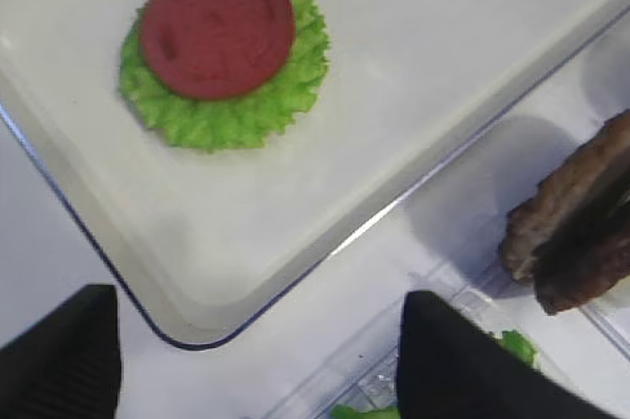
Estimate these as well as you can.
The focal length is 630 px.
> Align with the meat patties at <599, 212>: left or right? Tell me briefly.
Right, as far as I can tell.
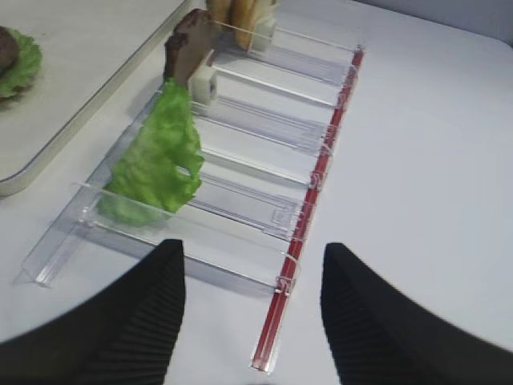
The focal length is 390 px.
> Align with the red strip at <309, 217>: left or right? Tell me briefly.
Right, as far as I can tell.
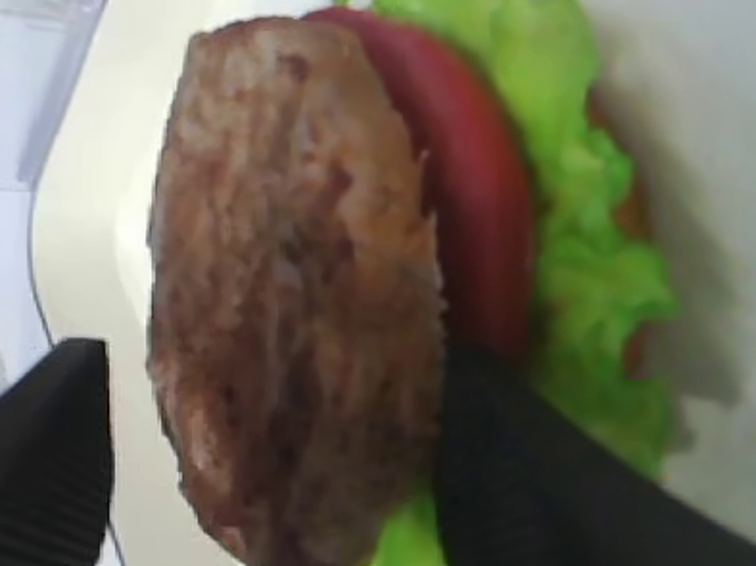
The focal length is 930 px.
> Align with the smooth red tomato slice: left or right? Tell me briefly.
Right, as far as I can tell.
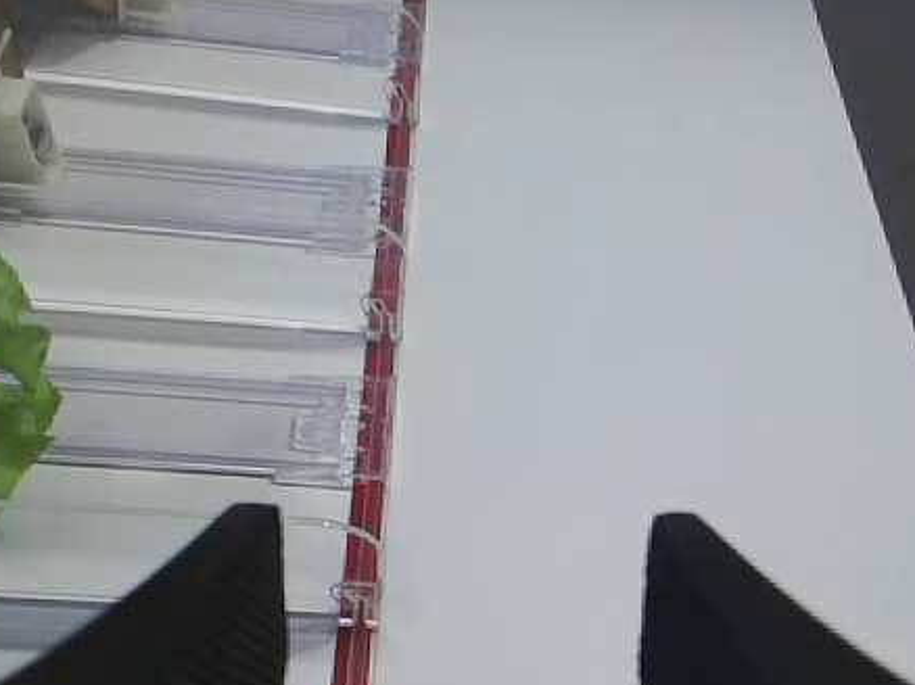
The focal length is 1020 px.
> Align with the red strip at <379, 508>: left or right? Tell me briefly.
Left, as far as I can tell.
